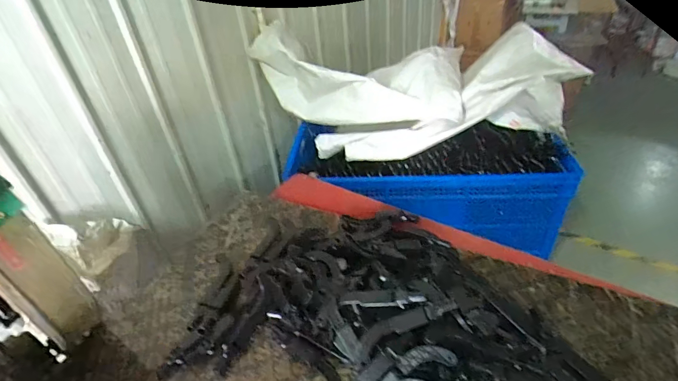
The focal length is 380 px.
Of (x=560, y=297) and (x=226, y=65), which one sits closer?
(x=560, y=297)

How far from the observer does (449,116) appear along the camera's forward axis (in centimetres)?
118.3

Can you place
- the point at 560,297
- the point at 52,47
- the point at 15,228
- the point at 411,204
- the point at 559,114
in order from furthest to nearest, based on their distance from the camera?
the point at 411,204, the point at 559,114, the point at 52,47, the point at 560,297, the point at 15,228

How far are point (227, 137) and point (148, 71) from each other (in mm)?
380

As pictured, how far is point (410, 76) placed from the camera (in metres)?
1.276

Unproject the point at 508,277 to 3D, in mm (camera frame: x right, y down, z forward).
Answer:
(339, 173, 769)

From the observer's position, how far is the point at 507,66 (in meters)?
1.181

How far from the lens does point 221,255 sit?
2.866 ft

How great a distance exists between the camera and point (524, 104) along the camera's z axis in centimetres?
119.7

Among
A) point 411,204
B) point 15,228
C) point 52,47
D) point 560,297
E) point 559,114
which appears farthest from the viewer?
point 411,204

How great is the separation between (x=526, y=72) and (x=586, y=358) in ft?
2.702

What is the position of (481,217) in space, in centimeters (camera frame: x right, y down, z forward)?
(50.4, 9.5, 136.0)

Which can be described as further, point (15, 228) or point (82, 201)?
point (82, 201)

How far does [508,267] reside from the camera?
789 millimetres

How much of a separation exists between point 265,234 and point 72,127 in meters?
0.657

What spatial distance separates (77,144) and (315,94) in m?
0.742

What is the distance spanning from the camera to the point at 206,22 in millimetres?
1281

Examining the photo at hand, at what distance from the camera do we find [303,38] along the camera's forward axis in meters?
1.661

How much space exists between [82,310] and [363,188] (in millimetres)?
954

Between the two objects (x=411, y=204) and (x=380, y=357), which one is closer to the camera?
(x=380, y=357)

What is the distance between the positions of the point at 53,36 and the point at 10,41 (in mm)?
92

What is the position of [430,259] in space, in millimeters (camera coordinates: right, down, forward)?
(186, 141, 782)

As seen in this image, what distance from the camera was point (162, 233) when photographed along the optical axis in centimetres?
136.6
